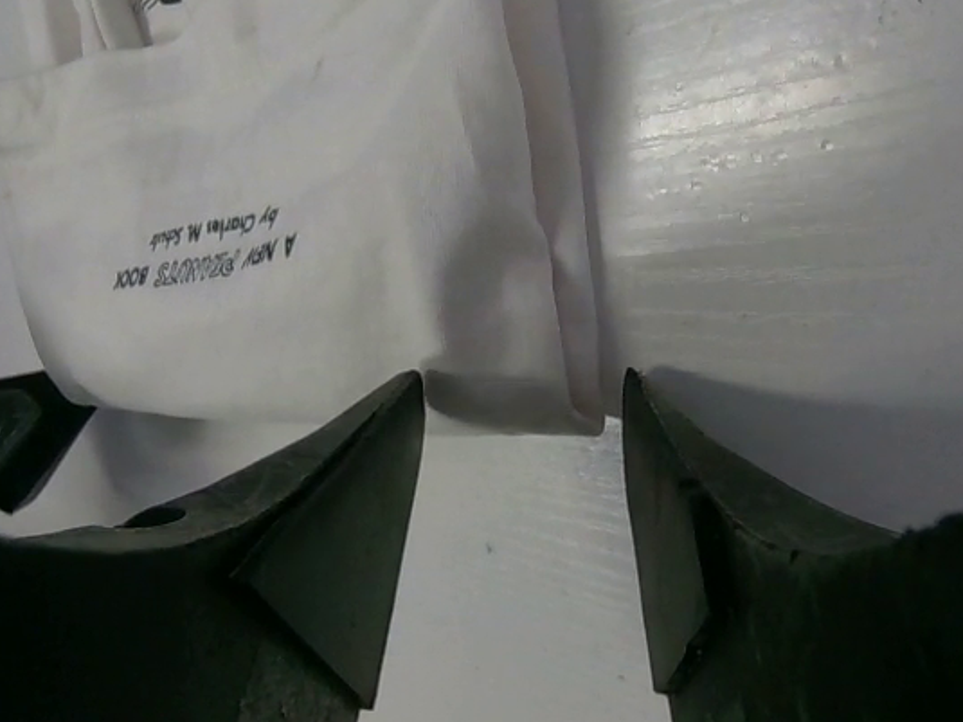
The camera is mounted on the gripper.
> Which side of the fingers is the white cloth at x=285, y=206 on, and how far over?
left 5.6 centimetres
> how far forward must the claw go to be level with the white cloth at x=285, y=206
4.1 centimetres
